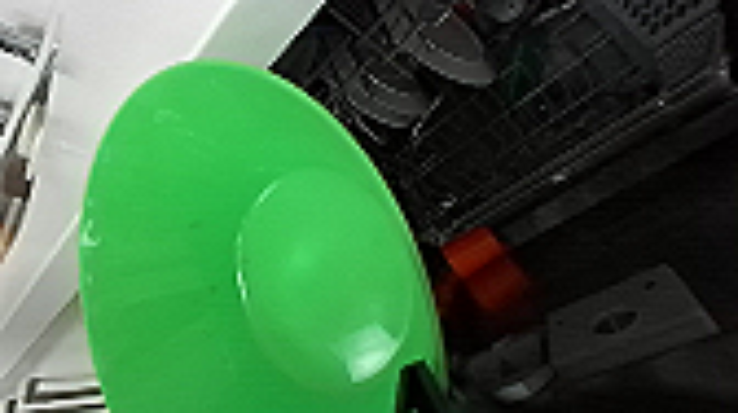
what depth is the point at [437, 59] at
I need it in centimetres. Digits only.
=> 59.9
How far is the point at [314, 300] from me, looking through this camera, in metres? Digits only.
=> 0.198
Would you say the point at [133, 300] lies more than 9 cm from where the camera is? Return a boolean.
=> true
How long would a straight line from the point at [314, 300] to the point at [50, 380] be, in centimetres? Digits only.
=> 65.1
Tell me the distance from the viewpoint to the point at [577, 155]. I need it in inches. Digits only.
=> 25.3
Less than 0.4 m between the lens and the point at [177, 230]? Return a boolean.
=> true
